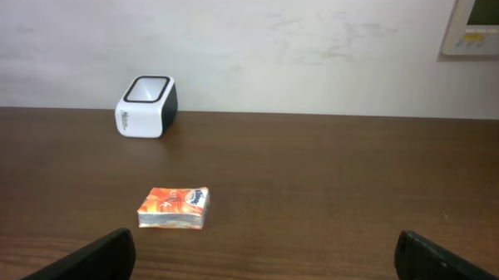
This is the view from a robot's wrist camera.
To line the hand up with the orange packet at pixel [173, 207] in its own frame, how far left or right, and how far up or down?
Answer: Left: 10.5 cm; down: 12.4 cm.
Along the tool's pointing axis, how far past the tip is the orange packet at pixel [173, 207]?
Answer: 17.9 cm.
